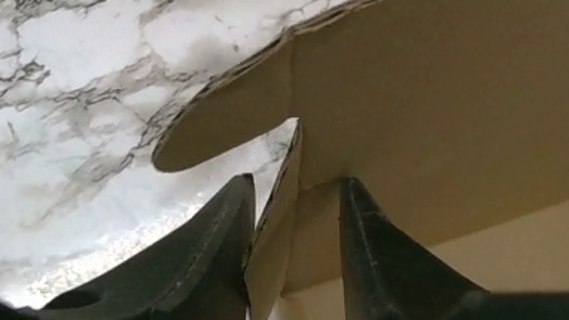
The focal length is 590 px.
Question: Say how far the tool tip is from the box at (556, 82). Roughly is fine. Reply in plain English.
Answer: My estimate: 0.08 meters.

